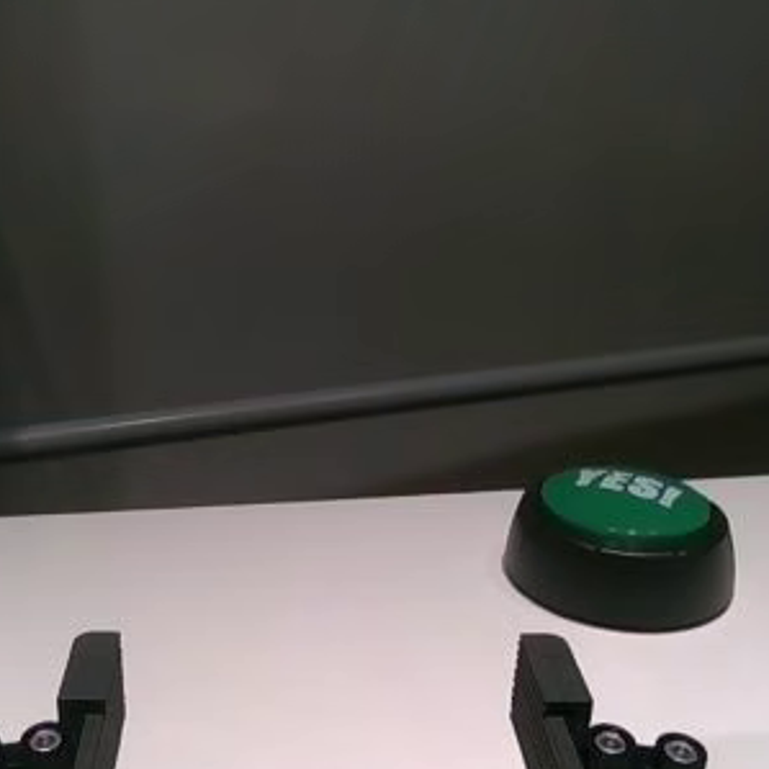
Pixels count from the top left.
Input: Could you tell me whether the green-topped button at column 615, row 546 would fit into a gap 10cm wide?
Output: yes
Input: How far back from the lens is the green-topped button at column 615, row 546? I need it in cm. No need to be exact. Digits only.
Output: 36
